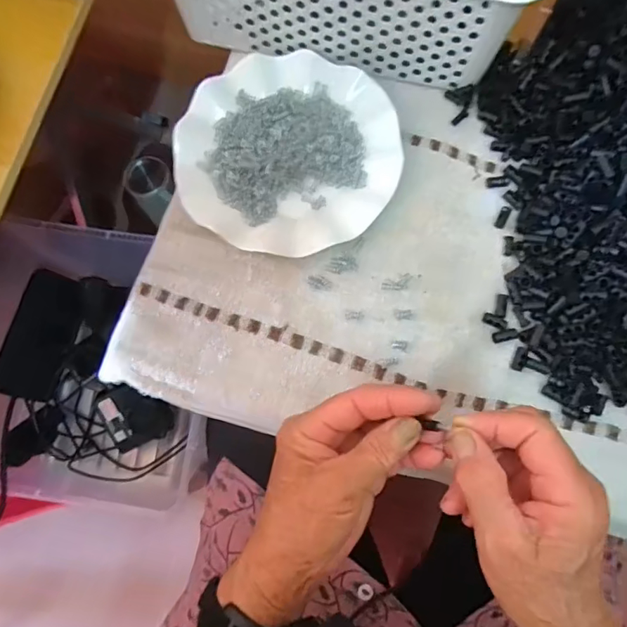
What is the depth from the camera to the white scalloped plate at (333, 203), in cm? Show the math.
Opposite edges: (172, 154), (403, 154)
Real size across the line of sight ≈ 19.7 cm
Size in pixels = 403 - 172 = 231 px
Focal length ≈ 490 px
Distance from the camera = focal length * real size / size in pixels = 490 * 19.7 / 231 = 41.8 cm
